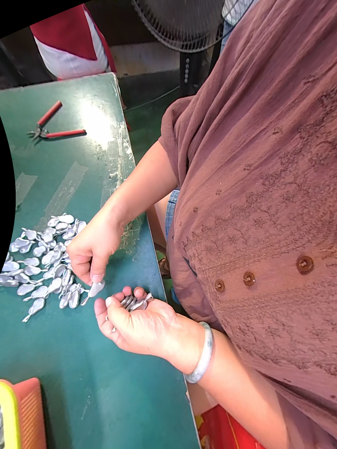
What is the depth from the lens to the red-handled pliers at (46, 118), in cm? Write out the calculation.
Opposite edges: (26, 134), (62, 104)
True size across the view ≈ 12.8 cm
Size in pixels = √((62 - 26)² + (134 - 104)²) = 47 px
Focal length ≈ 150 px
Depth = focal length · true size / size in pixels = 150 · 12.8 / 47 = 40.9 cm
